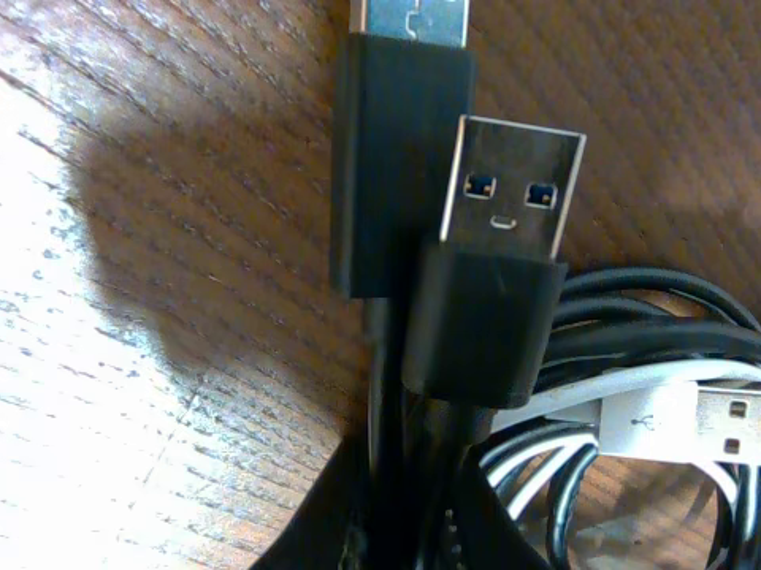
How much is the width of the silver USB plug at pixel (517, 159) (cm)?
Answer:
1.3 centimeters.
